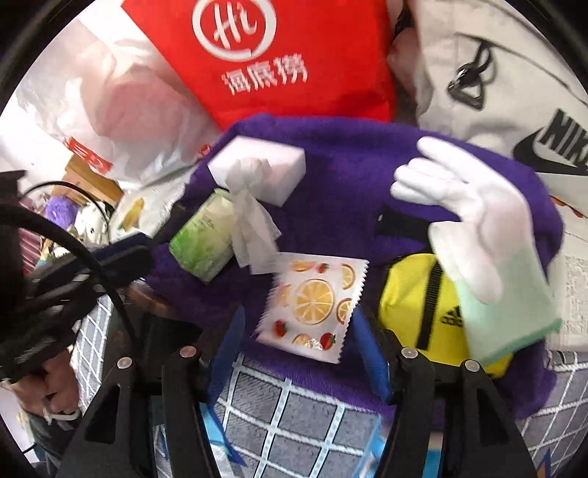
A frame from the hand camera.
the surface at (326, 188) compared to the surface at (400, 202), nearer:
the surface at (400, 202)
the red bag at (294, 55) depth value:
138 mm
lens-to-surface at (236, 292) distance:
173 mm
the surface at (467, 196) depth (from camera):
119 mm
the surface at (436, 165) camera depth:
144 mm
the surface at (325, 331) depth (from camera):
143 mm
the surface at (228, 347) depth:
86 mm
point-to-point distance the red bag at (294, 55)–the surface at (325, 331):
219 mm
